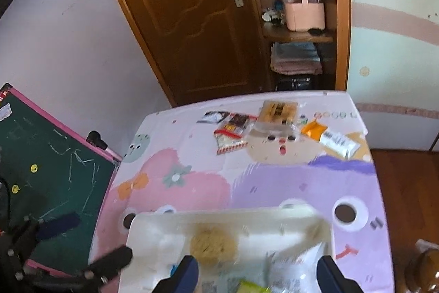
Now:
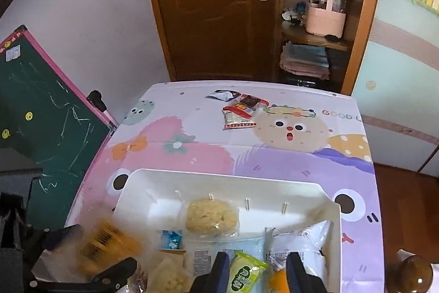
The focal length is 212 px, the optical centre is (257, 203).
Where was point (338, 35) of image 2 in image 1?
[321, 26]
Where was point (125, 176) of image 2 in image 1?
[132, 216]
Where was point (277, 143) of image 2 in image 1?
[271, 159]
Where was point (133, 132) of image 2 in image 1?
[134, 170]
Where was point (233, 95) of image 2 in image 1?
[222, 116]
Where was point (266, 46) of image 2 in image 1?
[254, 51]
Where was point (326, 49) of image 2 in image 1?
[313, 43]
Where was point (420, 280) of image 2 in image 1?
[437, 274]
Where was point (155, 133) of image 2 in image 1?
[154, 168]
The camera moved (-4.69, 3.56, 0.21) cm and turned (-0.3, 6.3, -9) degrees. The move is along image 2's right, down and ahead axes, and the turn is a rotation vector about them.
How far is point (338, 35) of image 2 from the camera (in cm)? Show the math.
Same point in image 1: (321, 26)
Lens distortion: too large to triangulate
Depth ≈ 70.5 cm
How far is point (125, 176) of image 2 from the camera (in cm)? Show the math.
Same point in image 1: (132, 216)
Lens distortion: too large to triangulate
Depth ≈ 39.3 cm
